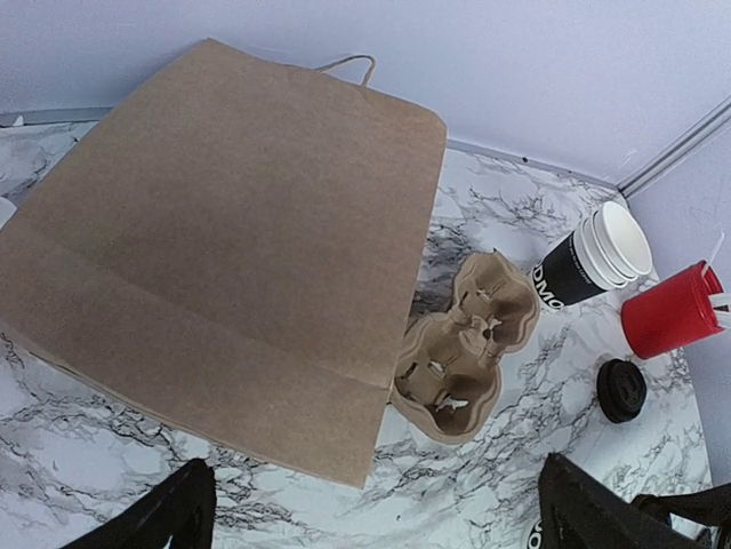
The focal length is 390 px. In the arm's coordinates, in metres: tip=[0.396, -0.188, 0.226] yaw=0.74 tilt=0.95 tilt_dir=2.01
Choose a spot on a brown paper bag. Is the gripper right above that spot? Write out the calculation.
Brown paper bag: pixel (211, 262)
Going straight down, the gripper lands at: (300, 470)
Offset right in the picture ≈ -0.057 m
Offset up in the picture ≈ 0.109 m
Picture right, in the arm's axes = (cos(yaw), sin(yaw)) = (cos(0.74), sin(0.74)) = (0.738, 0.674)
Picture up, in the arm's axes = (-sin(yaw), cos(yaw)) = (-0.674, 0.738)
Move = offset right × picture right + offset up × picture up = -0.057 × (0.738, 0.674) + 0.109 × (-0.674, 0.738) = (-0.116, 0.042) m
New position = tip + move = (0.396, -0.188) + (-0.116, 0.042) = (0.280, -0.146) m
Length of the move = √((-0.116)² + 0.042²) = 0.123 m
Lined up (within 0.02 m)? 0.123 ≥ 0.02, so no
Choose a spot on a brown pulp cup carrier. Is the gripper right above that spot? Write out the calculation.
Brown pulp cup carrier: pixel (448, 382)
Going straight down, the gripper lands at: (300, 470)
Offset right in the picture ≈ 0.162 m
Offset up in the picture ≈ 0.077 m
Picture right, in the arm's axes = (cos(yaw), sin(yaw)) = (cos(0.74), sin(0.74)) = (0.738, 0.674)
Picture up, in the arm's axes = (-sin(yaw), cos(yaw)) = (-0.674, 0.738)
Move = offset right × picture right + offset up × picture up = 0.162 × (0.738, 0.674) + 0.077 × (-0.674, 0.738) = (0.068, 0.166) m
New position = tip + move = (0.396, -0.188) + (0.068, 0.166) = (0.464, -0.022) m
Length of the move = √(0.068² + 0.166²) = 0.179 m
Lined up (within 0.02 m)? 0.179 ≥ 0.02, so no
